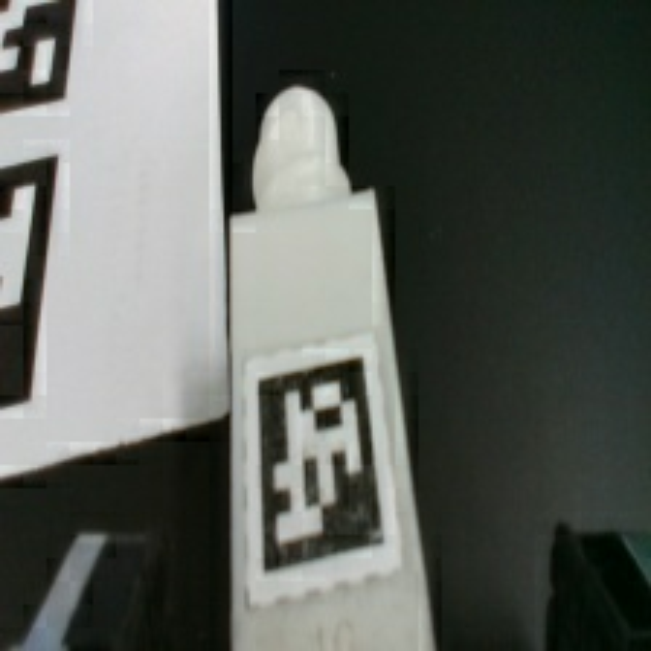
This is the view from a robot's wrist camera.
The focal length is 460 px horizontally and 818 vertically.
### Let me know the depth of point x=524, y=405. Tell me briefly.
Estimated at 11.3cm.

### What's the depth of point x=39, y=74 in this frame? Tell me briefly.
I'd say 15.3cm.

### Check whether point x=97, y=201 lies at a greater depth than point x=332, y=129. Return a boolean.
true

### Calculate the distance from point x=431, y=161 to point x=332, y=129. Tell me briefly.
It's about 3.8cm.

### Point x=33, y=385 — depth? Tell me briefly.
11.8cm or so.

### what is distance of point x=228, y=263 to the camera
Tell me briefly.
The camera is 12.8cm from point x=228, y=263.

